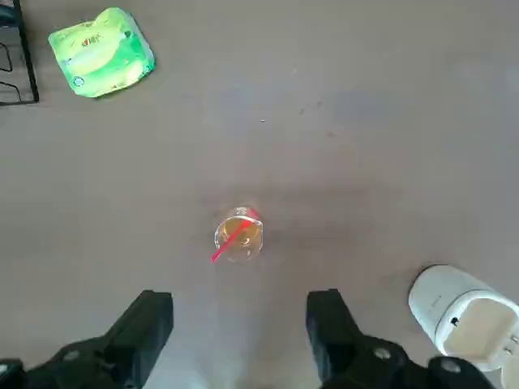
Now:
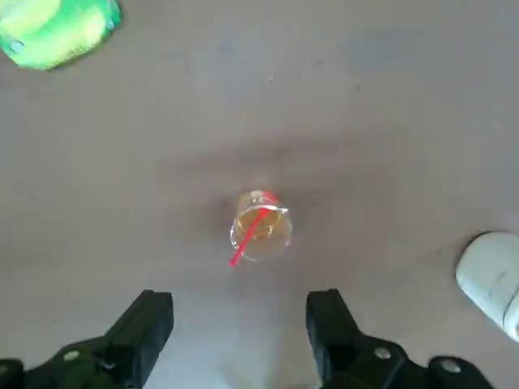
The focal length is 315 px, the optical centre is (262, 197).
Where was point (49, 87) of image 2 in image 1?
[94, 110]
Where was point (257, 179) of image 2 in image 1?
[244, 198]
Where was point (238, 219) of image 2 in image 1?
[223, 223]
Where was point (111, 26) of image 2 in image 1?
[147, 70]
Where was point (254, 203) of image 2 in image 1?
[237, 214]
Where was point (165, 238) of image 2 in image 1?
[164, 238]
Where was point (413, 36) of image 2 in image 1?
[376, 99]
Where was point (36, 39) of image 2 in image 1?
[92, 77]
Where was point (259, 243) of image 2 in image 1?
[238, 248]
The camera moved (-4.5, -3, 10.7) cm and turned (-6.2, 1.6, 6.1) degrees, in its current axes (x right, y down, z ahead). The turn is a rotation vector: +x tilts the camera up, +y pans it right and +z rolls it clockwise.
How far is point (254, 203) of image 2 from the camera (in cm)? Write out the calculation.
In image 1: (237, 214)
Lens distortion: small
Without the rotation = (237, 214) rotated by (6.2, -1.6, -6.1) degrees = (228, 183)
Parallax in x = 228 - 254 = -26 px
Pixels from centre = 228 - 262 = -34 px
Depth = (focal length * move right - pixels from centre * move ahead) / parallax = (315 * (-4.5) - (-34) * 10.7) / (-26) = (-1417.5 - (-363.8)) / (-26) = -1053.7 / (-26) = 40.5 cm
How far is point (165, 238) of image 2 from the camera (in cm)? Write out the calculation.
In image 1: (164, 238)
Lens distortion: small
Without the rotation = (164, 238) rotated by (6.2, -1.6, -6.1) degrees = (158, 215)
Parallax in y = 215 - 238 = -23 px
Pixels from centre = 215 - 197 = 18 px
Depth = (focal length * move down - pixels from centre * move ahead) / parallax = (315 * (-3) - 18 * 10.7) / (-23) = (-945 - 192.6) / (-23) = -1137.6 / (-23) = 49.5 cm
